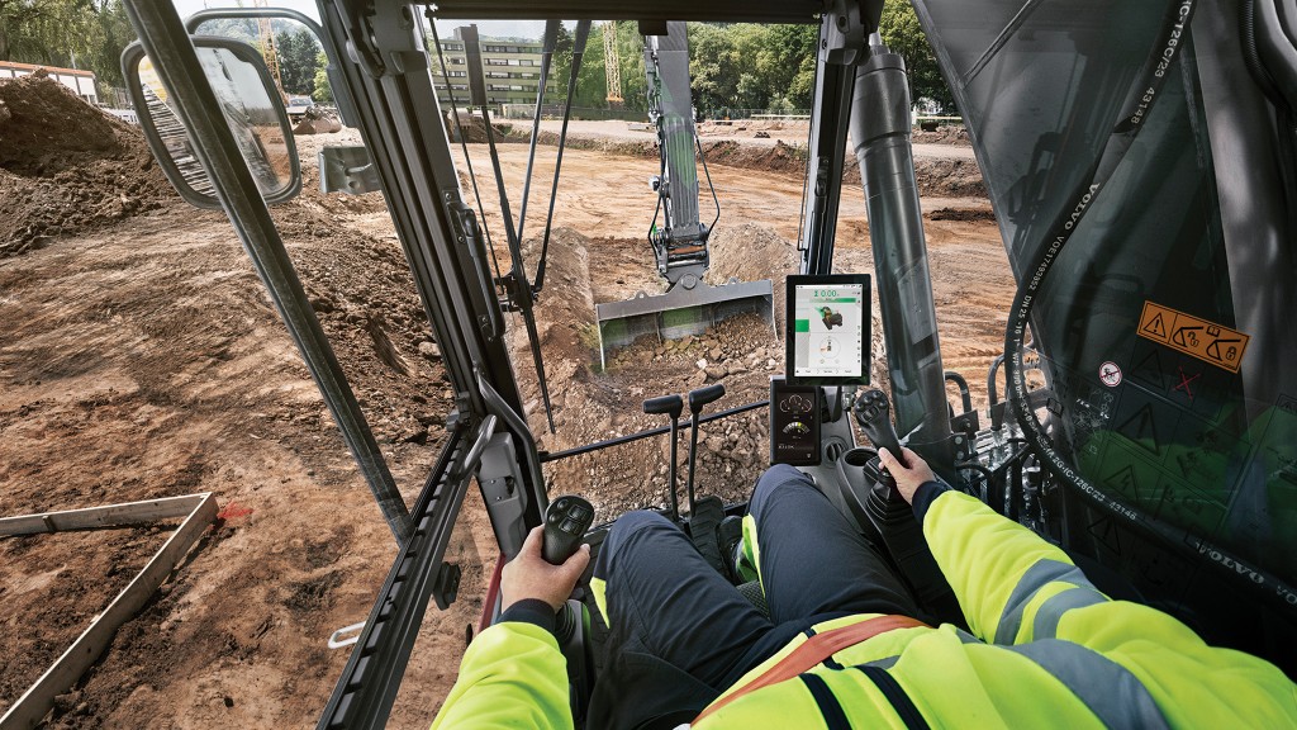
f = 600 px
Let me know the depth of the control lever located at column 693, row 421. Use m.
1.650 metres

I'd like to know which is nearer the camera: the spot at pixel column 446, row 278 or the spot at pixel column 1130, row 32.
the spot at pixel column 1130, row 32

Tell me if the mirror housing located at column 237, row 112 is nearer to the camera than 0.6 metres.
no

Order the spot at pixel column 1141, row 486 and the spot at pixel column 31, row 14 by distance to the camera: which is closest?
the spot at pixel column 31, row 14

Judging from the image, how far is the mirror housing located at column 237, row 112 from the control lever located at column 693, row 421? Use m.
1.177 metres

